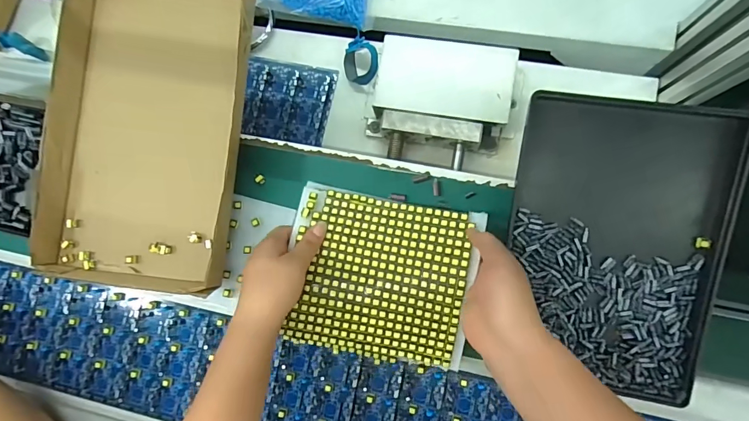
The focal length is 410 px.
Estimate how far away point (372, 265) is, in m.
0.420
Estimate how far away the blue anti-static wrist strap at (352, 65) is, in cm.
59.3
